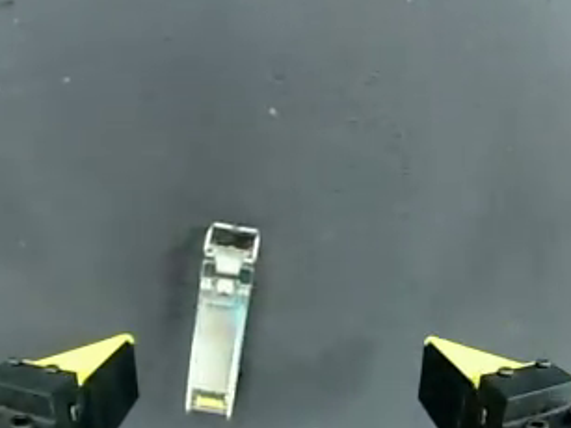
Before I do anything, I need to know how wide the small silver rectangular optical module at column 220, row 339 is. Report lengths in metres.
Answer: Maybe 0.014 metres.
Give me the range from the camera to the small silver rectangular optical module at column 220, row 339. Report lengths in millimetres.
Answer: I'd estimate 105 millimetres.
